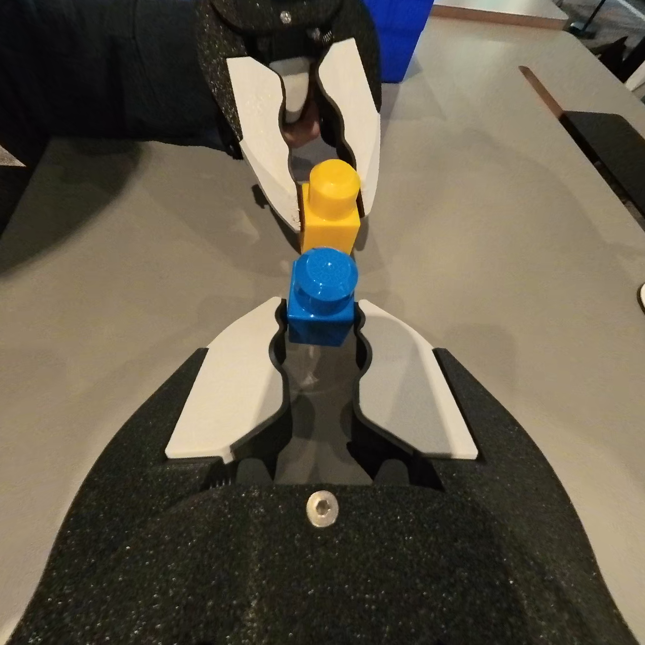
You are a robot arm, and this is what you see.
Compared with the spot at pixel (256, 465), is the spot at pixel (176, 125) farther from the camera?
Yes
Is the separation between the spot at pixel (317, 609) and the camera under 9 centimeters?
Yes
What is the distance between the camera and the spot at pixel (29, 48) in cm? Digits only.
20.6
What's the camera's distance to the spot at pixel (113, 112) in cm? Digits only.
24.5
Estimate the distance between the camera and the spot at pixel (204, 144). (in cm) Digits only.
27.1
